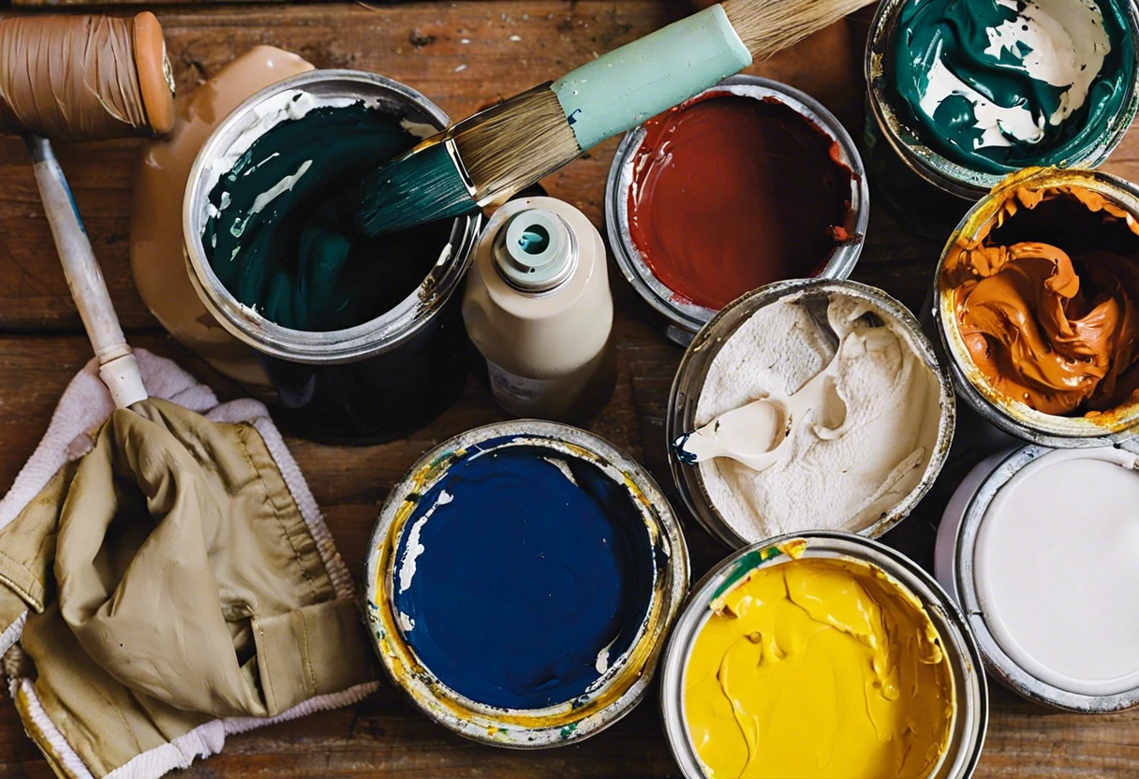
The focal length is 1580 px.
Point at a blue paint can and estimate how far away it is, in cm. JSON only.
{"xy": [524, 582], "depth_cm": 55.8}
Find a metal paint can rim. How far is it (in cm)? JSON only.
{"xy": [620, 669], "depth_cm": 54.6}
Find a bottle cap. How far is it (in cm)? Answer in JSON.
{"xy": [536, 251], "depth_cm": 51.4}
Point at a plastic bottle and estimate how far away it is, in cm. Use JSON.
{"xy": [542, 311], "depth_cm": 51.7}
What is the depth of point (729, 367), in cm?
56.1
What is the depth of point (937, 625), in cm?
54.8
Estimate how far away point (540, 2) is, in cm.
62.7
